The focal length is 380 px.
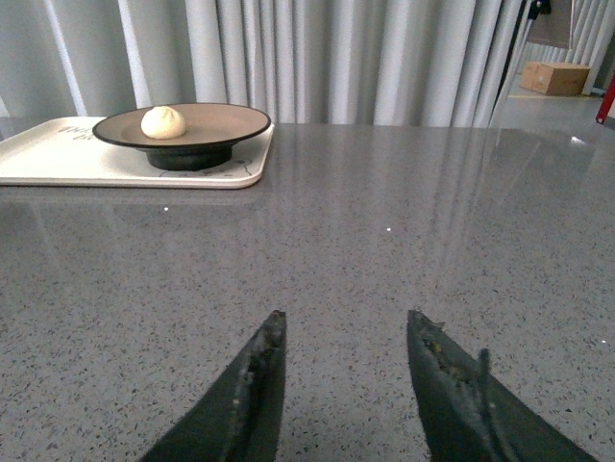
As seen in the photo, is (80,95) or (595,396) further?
(80,95)

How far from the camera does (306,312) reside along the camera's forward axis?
270 millimetres

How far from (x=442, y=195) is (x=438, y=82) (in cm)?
35.2

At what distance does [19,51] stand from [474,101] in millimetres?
836

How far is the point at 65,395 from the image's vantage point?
209mm

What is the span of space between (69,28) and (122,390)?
2.190 feet

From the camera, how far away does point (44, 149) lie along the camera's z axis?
1.832 ft

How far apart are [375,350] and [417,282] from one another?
8.4 centimetres

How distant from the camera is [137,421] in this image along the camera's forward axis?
19.6 cm

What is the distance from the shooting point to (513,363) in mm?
234

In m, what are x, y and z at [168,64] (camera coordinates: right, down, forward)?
(-0.249, -0.305, 0.679)

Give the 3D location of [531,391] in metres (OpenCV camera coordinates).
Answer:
(0.128, 0.089, 0.216)

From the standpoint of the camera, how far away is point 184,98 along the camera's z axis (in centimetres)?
72.4

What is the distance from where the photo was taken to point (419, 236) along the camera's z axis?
0.366 metres

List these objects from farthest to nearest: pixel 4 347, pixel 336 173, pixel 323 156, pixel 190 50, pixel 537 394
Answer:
pixel 190 50, pixel 323 156, pixel 336 173, pixel 4 347, pixel 537 394

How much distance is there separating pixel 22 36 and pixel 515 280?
0.869m

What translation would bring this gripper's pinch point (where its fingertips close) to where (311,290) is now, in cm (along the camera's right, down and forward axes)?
(-0.5, 1.9, 19.2)

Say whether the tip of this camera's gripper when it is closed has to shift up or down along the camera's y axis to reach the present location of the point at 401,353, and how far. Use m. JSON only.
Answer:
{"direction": "down", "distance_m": 0.051}

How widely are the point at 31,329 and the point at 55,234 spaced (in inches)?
5.37

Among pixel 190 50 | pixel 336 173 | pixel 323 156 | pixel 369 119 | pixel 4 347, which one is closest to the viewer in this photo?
pixel 4 347

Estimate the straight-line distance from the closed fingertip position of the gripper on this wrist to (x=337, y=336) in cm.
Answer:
15.7

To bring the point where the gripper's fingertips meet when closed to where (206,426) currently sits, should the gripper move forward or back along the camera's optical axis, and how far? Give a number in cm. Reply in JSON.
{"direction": "back", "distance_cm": 3.9}

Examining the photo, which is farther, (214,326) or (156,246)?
(156,246)

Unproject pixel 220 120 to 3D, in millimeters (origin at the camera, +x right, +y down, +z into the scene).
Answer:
(-137, -180, 597)

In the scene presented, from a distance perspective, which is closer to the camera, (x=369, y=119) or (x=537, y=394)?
(x=537, y=394)

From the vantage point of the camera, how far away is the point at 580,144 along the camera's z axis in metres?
0.638

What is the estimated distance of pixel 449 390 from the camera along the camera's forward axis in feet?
0.235
